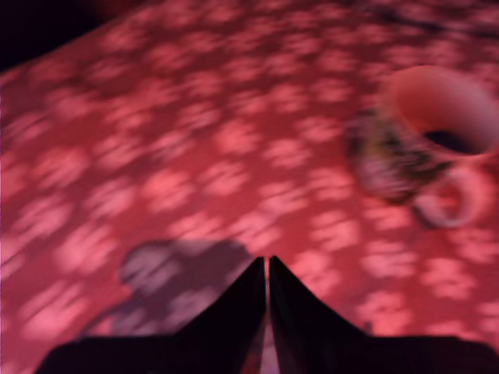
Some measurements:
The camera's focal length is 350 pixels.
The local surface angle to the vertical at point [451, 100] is 8 degrees.
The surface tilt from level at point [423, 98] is 82 degrees.
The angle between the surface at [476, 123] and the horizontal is 83 degrees.
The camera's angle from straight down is 31 degrees.
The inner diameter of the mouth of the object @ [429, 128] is 3in.
